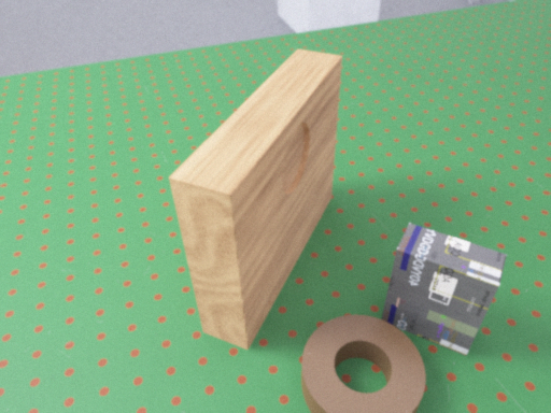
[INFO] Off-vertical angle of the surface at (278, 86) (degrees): 90 deg
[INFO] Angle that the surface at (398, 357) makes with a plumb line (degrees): 90 deg
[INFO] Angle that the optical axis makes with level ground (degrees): 41 deg
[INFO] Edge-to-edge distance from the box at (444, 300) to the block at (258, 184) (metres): 0.070m
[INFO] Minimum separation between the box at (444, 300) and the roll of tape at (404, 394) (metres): 0.012m
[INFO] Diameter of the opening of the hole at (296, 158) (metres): 0.044m
